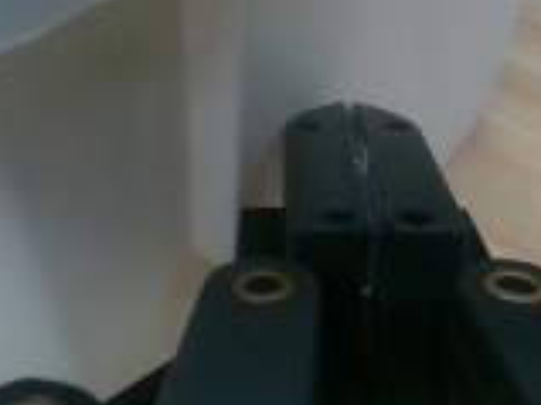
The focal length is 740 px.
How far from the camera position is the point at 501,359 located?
0.065m

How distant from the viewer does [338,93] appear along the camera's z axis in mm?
118

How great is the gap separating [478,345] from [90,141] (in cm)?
4.3

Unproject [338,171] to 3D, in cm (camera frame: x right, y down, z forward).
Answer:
(0.8, -0.4, 9.0)

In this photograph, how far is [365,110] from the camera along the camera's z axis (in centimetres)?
10.9

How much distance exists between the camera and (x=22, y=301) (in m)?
0.085

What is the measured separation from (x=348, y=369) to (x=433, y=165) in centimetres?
2.7

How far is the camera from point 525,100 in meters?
0.212

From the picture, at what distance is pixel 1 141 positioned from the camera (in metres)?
0.069

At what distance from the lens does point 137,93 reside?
7.9cm

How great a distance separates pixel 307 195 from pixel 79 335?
34 mm

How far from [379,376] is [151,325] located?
0.122 feet

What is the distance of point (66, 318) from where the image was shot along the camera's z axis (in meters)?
0.090

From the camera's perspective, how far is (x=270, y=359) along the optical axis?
65 millimetres

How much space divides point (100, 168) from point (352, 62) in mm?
50

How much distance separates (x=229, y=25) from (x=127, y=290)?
3.7 cm

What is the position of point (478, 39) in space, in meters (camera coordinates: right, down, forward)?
(0.050, -0.039, 0.174)

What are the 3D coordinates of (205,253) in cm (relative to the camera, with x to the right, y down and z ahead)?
(-0.9, 0.7, 10.7)
